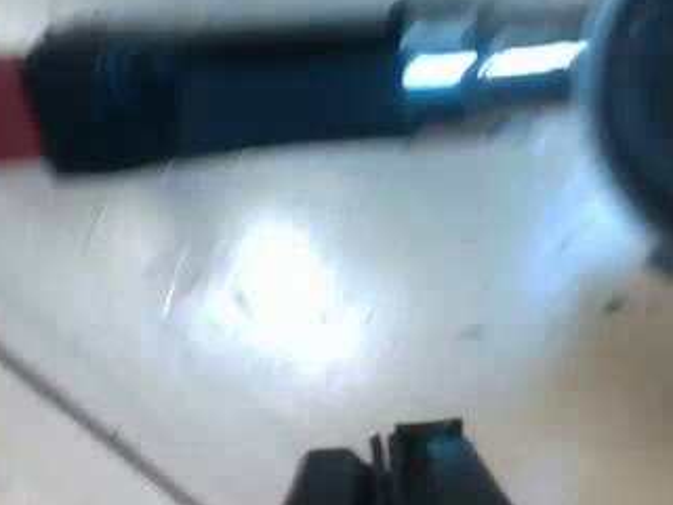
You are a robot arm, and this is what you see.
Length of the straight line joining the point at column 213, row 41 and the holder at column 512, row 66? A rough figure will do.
2 inches
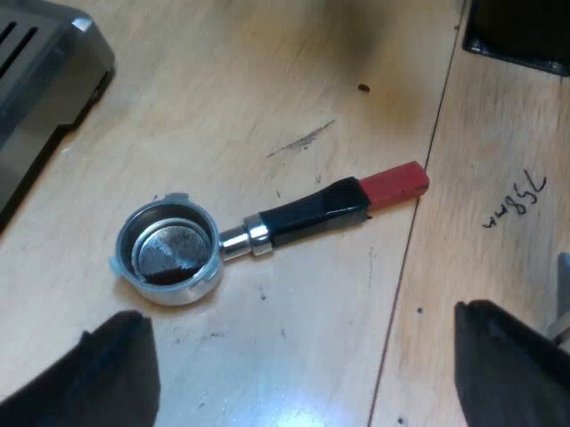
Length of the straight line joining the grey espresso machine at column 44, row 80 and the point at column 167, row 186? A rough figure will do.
4 inches
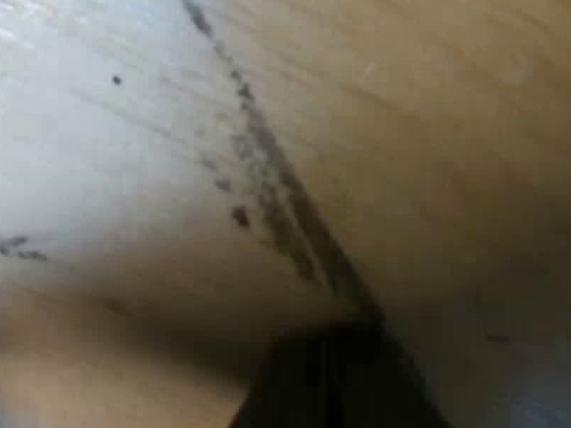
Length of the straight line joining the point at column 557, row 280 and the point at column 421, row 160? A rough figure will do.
1 inch
